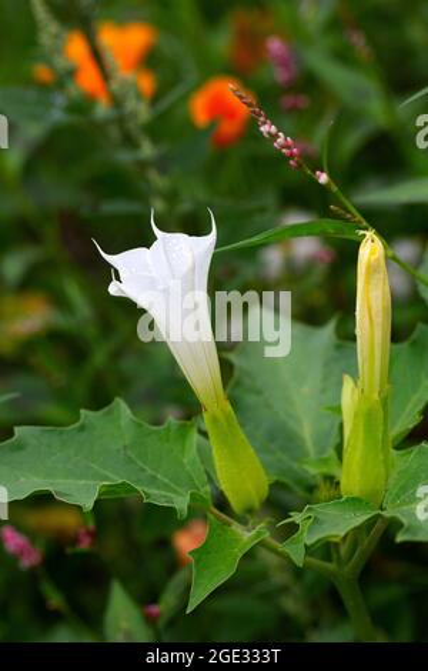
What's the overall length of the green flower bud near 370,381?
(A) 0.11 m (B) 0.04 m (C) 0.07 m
C
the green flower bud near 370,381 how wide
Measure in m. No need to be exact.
0.01 m
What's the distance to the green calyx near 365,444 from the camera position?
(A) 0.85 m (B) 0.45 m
B
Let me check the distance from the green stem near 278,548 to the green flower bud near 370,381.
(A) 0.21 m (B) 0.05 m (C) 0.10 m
B
